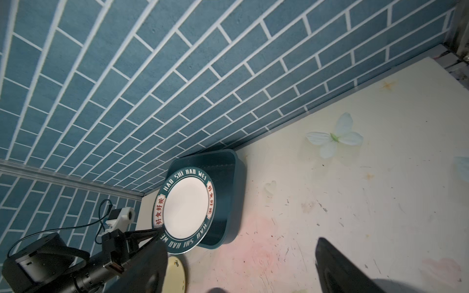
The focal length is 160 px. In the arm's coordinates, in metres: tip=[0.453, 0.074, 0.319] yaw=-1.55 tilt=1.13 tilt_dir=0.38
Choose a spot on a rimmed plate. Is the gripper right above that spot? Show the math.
Rimmed plate: pixel (184, 203)
Where the gripper would land: (336, 256)
Gap right in the image ~ -0.278 m
Gap up in the image ~ 0.102 m
Image right, in the arm's axes = (cos(yaw), sin(yaw)) = (cos(-1.55), sin(-1.55)) = (0.021, -1.000)
Image up, in the arm's axes = (-sin(yaw), cos(yaw)) = (1.000, 0.021)
Move = gap right * image right + gap up * image up = -0.278 * (0.021, -1.000) + 0.102 * (1.000, 0.021) = (0.096, 0.280) m
Target = tip + move = (0.453, 0.074) + (0.096, 0.280) = (0.549, 0.354) m
Distance to move = sqrt(0.096**2 + 0.280**2) = 0.296 m
Lined up (within 0.02 m)? 0.296 >= 0.02, so no
